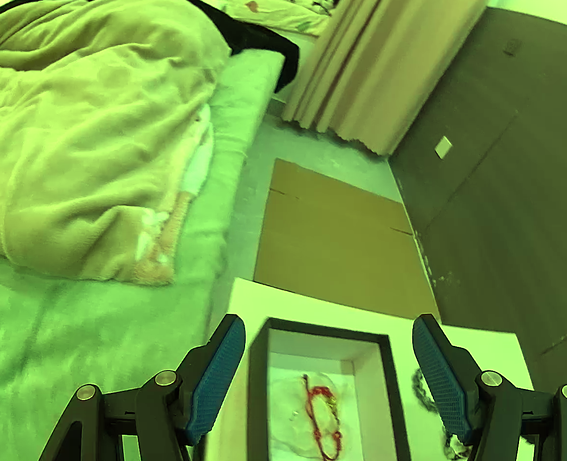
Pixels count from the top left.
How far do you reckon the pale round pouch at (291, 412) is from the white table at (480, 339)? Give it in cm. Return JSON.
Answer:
{"value_cm": 29.4}
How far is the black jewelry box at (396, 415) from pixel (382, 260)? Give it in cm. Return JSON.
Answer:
{"value_cm": 94.5}
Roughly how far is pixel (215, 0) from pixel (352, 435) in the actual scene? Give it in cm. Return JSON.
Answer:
{"value_cm": 146.9}
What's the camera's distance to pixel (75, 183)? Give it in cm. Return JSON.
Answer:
{"value_cm": 21.8}
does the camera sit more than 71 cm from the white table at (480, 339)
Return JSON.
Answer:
{"value": false}
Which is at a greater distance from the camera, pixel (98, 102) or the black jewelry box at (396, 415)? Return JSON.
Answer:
{"value": "pixel (98, 102)"}
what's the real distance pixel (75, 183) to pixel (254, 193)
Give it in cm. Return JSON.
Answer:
{"value_cm": 89.3}
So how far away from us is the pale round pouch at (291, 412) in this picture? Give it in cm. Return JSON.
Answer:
{"value_cm": 20.0}
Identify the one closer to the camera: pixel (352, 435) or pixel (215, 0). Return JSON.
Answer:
{"value": "pixel (352, 435)"}
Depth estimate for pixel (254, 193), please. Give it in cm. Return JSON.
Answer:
{"value_cm": 110.3}
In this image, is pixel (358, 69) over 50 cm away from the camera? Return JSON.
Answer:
{"value": true}
